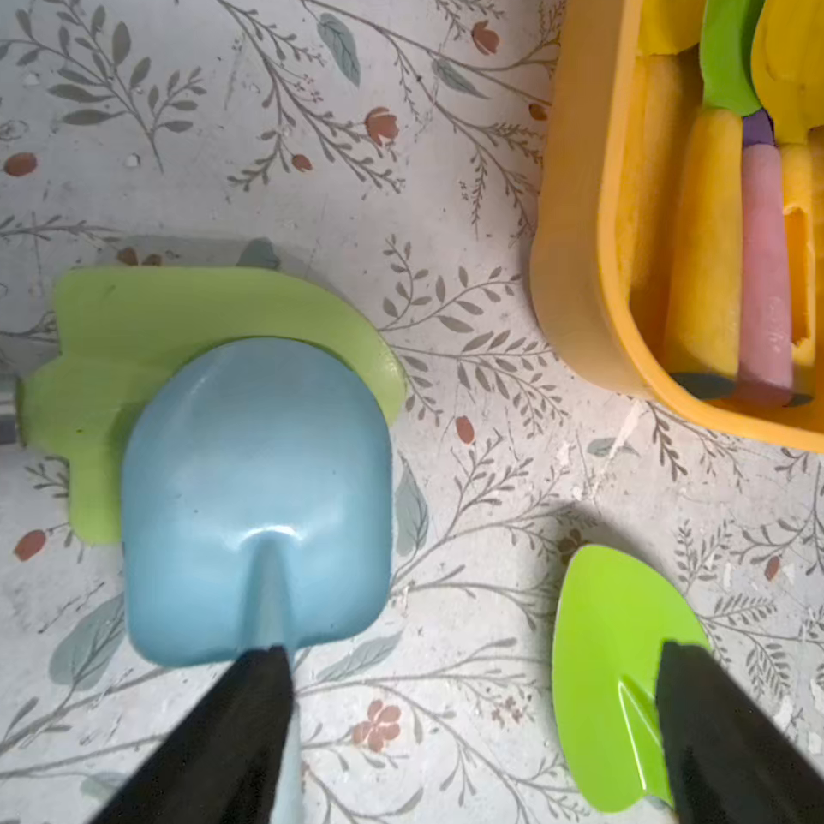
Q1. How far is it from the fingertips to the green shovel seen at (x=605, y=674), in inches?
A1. The green shovel seen at (x=605, y=674) is 5.7 in away.

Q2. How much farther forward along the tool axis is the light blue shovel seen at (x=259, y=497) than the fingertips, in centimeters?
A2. The light blue shovel seen at (x=259, y=497): 6.5 cm.

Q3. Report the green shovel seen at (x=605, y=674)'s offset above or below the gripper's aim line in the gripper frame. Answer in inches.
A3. The up/down move of the end effector in its own frame that lines it up with the green shovel seen at (x=605, y=674) is 4.3 in down.

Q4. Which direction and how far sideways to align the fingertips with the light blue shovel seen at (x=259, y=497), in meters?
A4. Estimate: 0.057 m left.

